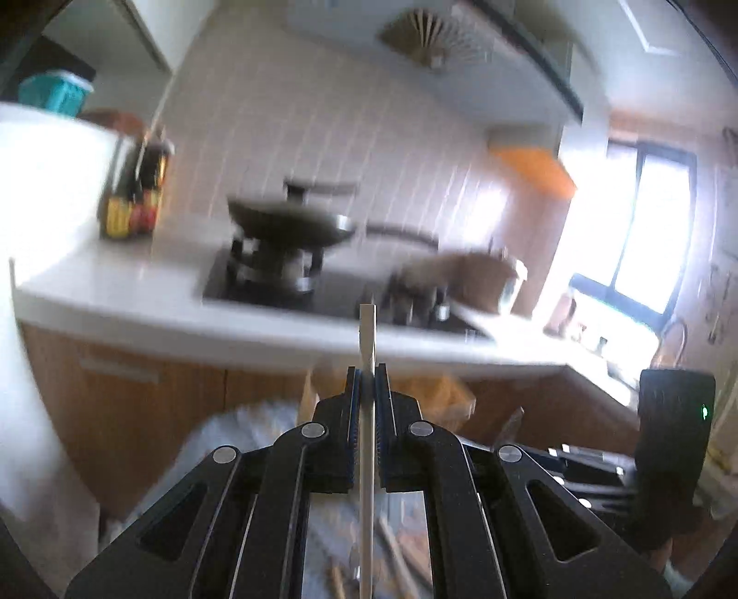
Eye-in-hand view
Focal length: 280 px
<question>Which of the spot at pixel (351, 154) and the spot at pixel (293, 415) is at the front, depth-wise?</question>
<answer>the spot at pixel (293, 415)</answer>
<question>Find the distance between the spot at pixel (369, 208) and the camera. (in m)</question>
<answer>0.971 m</answer>
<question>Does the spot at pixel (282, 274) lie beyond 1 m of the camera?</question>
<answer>no</answer>
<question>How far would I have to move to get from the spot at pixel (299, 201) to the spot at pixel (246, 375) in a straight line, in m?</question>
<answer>0.408 m</answer>
